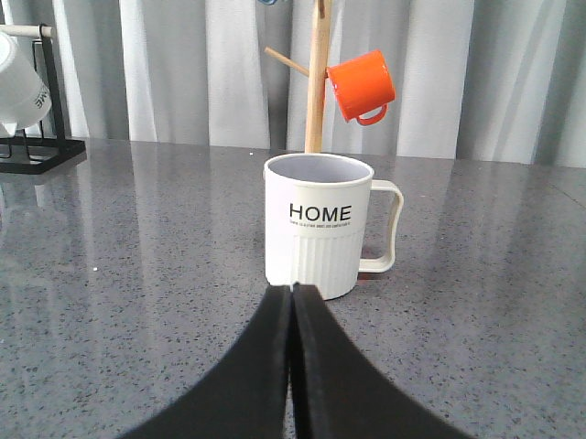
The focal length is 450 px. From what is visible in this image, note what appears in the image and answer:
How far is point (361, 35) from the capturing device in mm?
691

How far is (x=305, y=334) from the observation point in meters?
0.090

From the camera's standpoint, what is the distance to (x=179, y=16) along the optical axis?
0.711 metres

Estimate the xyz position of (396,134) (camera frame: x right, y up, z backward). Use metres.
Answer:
(0.175, 0.123, -0.748)

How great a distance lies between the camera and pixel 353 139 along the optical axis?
0.746 m

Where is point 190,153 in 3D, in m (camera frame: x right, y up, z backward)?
(-0.155, 0.087, -0.706)

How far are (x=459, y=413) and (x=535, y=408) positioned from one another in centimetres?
4.6

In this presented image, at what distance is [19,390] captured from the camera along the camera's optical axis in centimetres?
25.1

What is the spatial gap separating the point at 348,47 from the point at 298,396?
673 mm

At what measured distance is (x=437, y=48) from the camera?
2.217 feet

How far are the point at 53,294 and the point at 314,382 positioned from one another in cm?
32.2

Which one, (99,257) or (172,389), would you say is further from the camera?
(99,257)

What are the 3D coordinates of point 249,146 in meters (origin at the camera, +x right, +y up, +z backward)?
(-0.069, 0.105, -0.763)

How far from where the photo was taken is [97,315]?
31.7cm

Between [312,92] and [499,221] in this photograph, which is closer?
[499,221]

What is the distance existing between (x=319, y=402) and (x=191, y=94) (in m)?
0.747

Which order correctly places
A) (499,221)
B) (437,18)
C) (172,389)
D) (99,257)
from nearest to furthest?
(172,389) → (99,257) → (499,221) → (437,18)

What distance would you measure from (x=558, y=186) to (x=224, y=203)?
1.526ft

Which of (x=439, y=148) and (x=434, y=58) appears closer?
(x=434, y=58)

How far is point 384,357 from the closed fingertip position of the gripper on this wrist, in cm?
19.3

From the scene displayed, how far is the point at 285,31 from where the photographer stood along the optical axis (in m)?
0.723

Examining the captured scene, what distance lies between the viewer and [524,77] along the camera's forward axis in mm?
678

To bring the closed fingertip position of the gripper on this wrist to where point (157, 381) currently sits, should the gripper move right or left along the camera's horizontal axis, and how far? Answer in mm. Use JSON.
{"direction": "left", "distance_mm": 79}

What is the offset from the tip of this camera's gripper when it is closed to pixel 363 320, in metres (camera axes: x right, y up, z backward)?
(0.050, -0.048, -0.208)

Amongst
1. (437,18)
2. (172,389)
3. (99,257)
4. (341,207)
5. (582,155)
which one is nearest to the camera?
(172,389)

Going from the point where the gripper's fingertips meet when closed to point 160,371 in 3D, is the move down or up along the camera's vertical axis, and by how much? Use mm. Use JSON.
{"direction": "down", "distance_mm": 65}

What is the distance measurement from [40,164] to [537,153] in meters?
0.747
